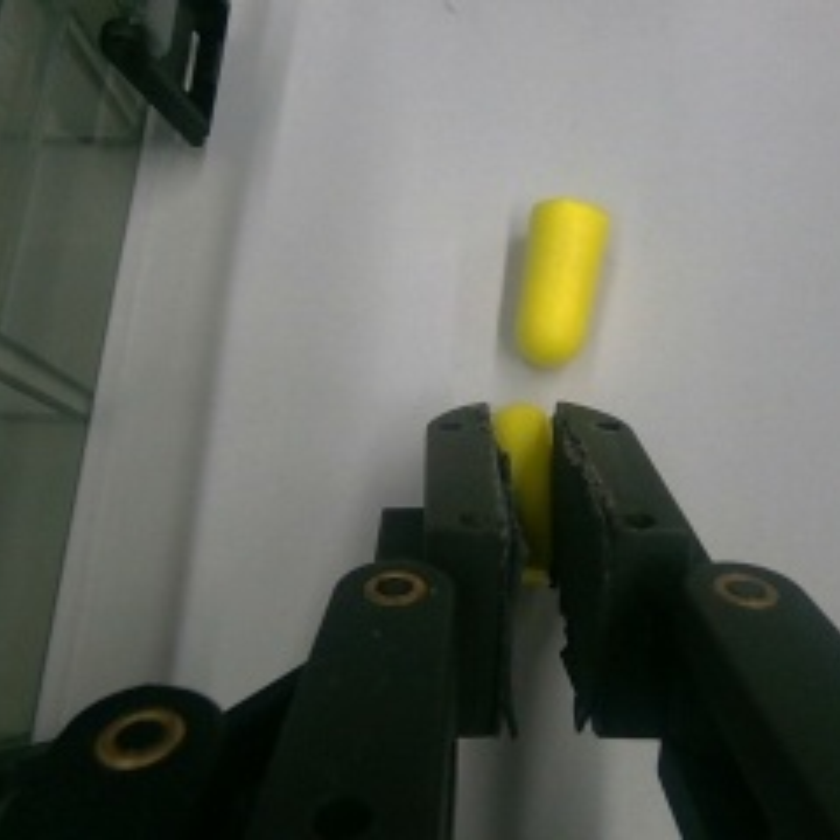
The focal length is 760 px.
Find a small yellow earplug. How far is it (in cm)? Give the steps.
Location: (565, 225)
Endpoints: (550, 367), (572, 200)
Size in pixels = sqrt((572 - 550)**2 + (367 - 200)**2) = 168 px
True size ~ 2.5 cm
Depth = focal length * true size / size in pixels = 760 * 2.5 / 168 = 11.3 cm
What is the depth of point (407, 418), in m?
0.12
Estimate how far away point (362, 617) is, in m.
0.06
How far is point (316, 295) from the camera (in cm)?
12.4
